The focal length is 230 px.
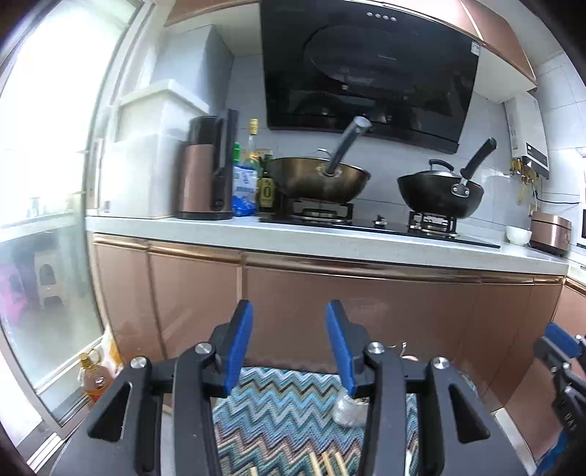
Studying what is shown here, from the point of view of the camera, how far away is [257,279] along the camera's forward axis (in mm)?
453

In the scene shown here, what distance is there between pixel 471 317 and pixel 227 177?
2.266ft

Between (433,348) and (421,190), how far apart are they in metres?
0.445

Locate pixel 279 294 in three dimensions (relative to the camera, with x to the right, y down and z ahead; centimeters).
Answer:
(-2.0, 9.8, 45.3)

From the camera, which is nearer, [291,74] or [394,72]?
[394,72]

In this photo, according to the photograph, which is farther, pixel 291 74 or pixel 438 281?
pixel 291 74

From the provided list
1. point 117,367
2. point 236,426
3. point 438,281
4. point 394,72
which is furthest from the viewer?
point 117,367

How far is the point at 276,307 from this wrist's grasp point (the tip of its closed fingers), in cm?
34.4

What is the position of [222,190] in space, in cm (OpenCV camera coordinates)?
(-15.2, -12.7, 48.3)

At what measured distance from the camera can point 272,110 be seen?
0.815 meters

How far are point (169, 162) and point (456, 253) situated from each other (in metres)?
0.701

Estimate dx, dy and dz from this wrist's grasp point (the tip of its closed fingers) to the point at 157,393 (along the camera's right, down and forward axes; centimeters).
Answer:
(-5.0, 2.1, -7.0)

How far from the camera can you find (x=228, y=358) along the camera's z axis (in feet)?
0.239

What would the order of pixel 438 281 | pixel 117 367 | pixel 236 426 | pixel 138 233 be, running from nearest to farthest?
1. pixel 236 426
2. pixel 438 281
3. pixel 138 233
4. pixel 117 367

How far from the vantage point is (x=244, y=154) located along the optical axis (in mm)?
734

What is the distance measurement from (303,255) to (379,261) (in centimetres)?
14.9

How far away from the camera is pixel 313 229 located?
0.450 meters

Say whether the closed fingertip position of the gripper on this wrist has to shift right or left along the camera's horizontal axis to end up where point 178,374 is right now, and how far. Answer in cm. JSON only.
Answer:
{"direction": "left", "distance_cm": 3.7}

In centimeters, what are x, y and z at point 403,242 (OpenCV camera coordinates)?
(21.6, -0.8, 39.3)

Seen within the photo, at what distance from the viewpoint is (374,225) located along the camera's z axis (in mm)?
547

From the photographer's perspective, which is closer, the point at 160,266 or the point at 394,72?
the point at 160,266

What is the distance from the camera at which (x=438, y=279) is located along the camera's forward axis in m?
0.404

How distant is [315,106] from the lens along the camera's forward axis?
2.574ft

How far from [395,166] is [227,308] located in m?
0.892

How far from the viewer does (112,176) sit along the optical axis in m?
0.454

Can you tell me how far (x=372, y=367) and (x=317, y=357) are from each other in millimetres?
461

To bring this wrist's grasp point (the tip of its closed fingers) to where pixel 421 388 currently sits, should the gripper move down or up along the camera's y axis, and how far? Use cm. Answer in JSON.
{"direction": "down", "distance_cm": 1.9}
